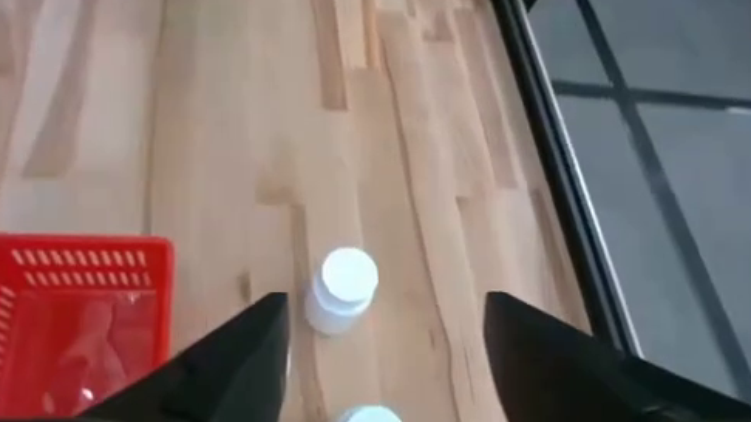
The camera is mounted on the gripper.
Operator: What's the left-right separation from the fingertips to the basket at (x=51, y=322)? Reply in plain English.
Robot: Maybe 8.1 inches to the left.
Operator: Using the camera on the wrist, should the hand be nudged up or down to point right at the basket? Reply in plain English.
Robot: Down from the camera's view.
Operator: Is the basket beyond where the jaws end up after a 5.3 inches advance along their pointing direction? Yes or no?
Robot: Yes
